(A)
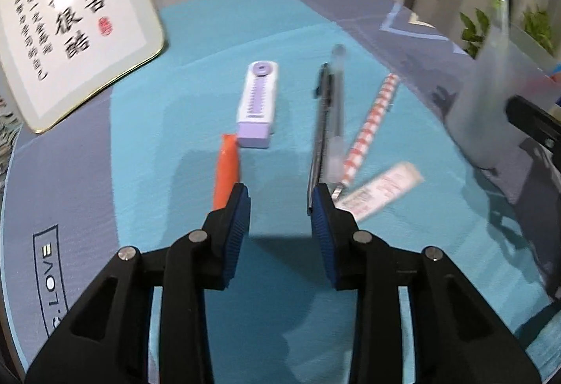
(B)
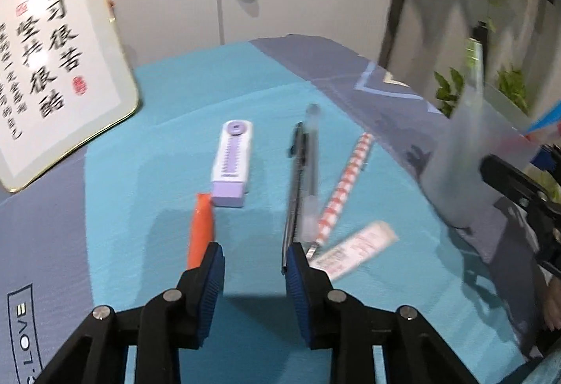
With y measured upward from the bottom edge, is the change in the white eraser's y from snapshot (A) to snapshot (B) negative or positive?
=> negative
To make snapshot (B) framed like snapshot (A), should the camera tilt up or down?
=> down
